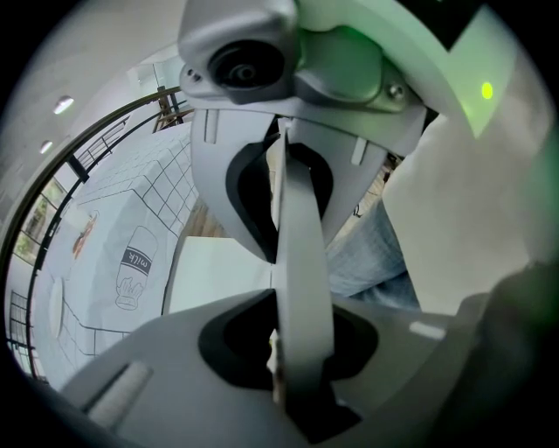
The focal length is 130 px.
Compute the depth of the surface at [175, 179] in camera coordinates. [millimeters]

About 344 millimeters.

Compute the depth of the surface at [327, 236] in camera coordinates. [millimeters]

About 102 millimeters.

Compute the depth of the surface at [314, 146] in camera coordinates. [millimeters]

About 64 millimeters.

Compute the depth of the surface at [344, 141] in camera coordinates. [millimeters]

About 60 millimeters.

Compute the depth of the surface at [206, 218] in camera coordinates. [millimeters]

About 1046 millimeters.

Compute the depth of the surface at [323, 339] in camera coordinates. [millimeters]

About 35 millimeters.

